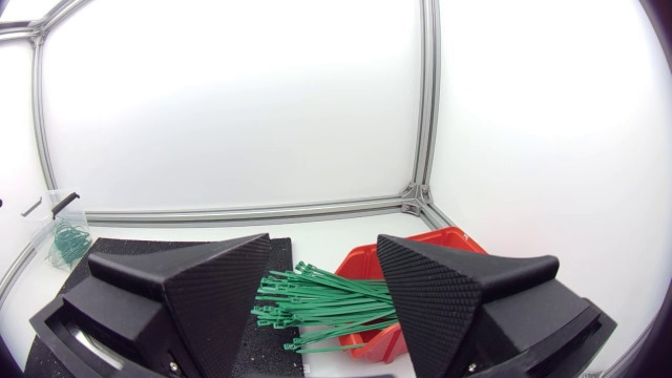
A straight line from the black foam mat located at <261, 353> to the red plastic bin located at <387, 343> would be 17.7cm long.
